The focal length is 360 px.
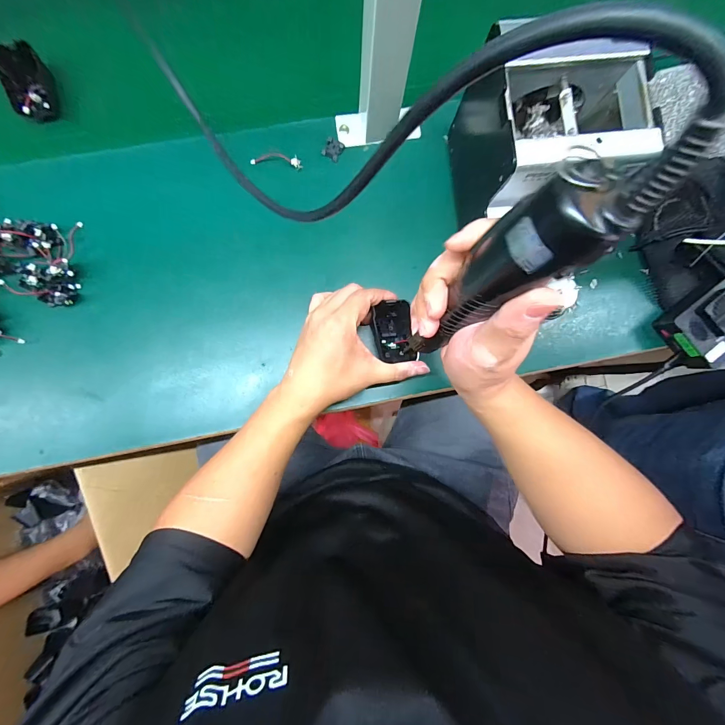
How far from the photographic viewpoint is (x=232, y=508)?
327mm

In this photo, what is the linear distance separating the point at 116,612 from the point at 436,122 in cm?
56.7

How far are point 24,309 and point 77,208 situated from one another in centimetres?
12.5

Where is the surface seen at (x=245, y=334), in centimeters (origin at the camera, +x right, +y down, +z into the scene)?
(-13.4, -3.3, 40.7)

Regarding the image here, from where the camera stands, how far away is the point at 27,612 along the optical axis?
64.3 cm

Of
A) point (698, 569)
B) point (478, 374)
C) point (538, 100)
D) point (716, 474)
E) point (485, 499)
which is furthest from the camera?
point (485, 499)

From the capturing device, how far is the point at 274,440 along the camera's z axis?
0.34m

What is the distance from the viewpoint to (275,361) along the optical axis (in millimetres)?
409

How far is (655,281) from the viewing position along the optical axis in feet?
1.40

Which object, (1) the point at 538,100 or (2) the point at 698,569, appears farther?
(1) the point at 538,100

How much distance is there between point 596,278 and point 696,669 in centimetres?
36.3

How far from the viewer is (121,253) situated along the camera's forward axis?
0.40m

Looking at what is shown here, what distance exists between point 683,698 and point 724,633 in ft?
0.20

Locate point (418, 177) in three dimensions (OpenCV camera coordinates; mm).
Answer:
(70, -229, 441)

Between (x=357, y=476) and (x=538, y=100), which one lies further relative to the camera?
(x=357, y=476)

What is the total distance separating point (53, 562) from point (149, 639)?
1.508 ft

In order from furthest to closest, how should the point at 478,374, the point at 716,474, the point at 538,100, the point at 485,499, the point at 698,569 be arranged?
the point at 485,499 > the point at 716,474 > the point at 538,100 > the point at 698,569 > the point at 478,374

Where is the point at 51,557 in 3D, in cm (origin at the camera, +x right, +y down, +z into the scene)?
(-48.4, 30.3, 55.3)

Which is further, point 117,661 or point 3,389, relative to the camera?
point 3,389

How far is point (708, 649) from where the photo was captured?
0.22 metres

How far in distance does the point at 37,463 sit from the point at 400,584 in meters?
0.40

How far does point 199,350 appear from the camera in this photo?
40.7 centimetres

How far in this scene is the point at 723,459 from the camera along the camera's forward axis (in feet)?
1.27
